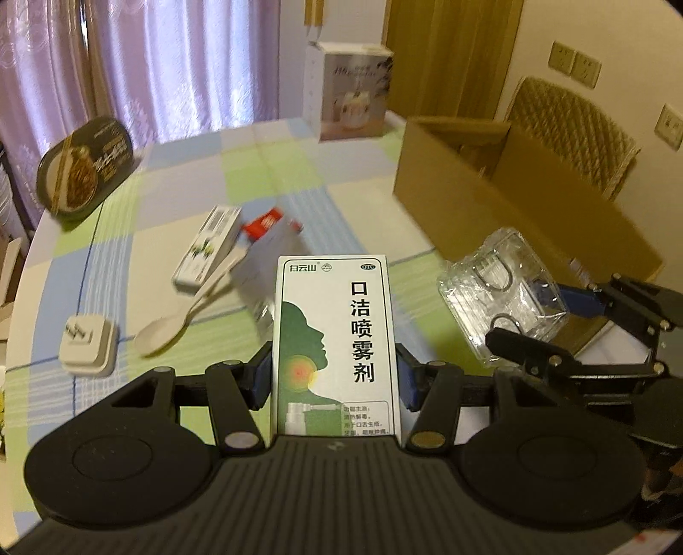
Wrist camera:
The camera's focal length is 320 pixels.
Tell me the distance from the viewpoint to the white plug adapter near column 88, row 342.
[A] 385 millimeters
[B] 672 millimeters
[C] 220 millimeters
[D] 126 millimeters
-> C
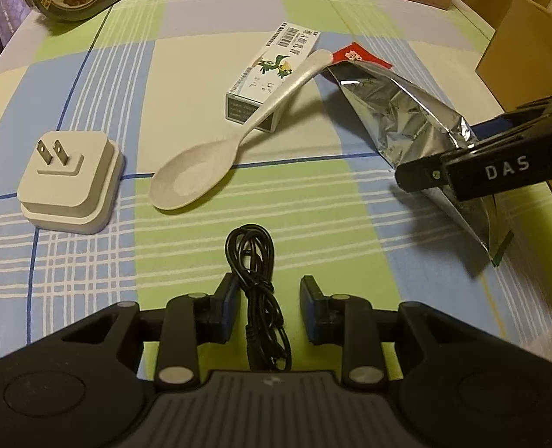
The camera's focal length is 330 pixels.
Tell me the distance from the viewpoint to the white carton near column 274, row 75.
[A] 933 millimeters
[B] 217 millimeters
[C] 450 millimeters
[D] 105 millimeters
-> B
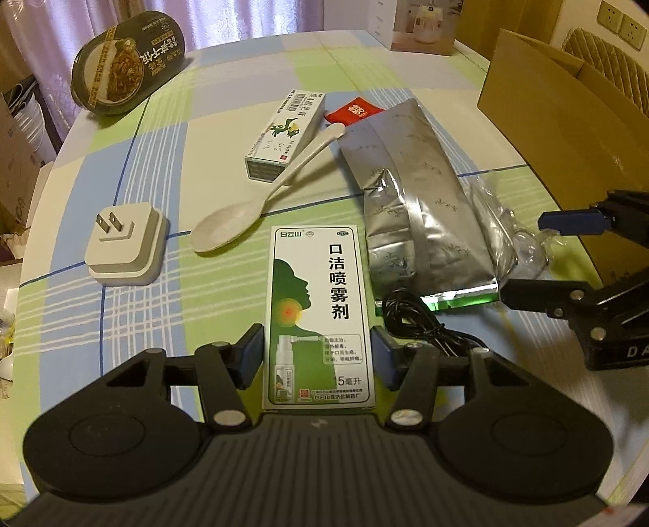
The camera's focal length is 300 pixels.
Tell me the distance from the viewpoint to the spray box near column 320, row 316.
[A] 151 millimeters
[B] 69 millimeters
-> A
